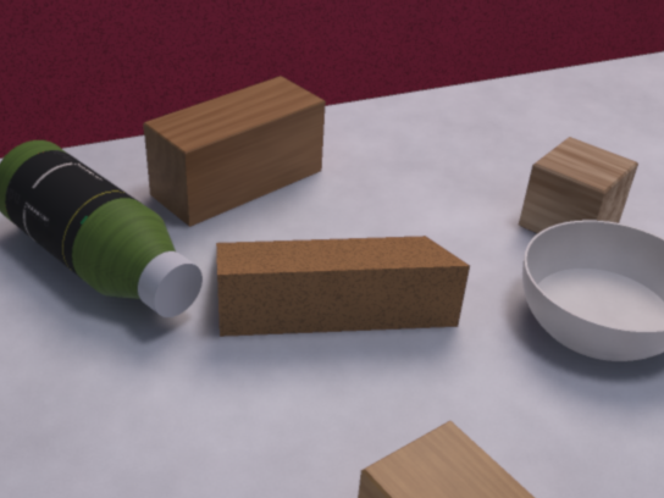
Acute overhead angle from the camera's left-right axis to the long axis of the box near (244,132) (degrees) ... 42
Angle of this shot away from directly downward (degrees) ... 53
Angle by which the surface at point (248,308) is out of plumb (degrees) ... 0
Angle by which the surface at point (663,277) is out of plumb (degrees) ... 24
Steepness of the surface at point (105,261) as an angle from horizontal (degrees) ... 67
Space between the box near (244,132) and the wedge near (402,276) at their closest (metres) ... 0.021
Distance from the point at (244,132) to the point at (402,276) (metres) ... 0.139
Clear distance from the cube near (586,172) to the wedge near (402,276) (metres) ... 0.058
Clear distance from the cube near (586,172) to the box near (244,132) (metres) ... 0.129
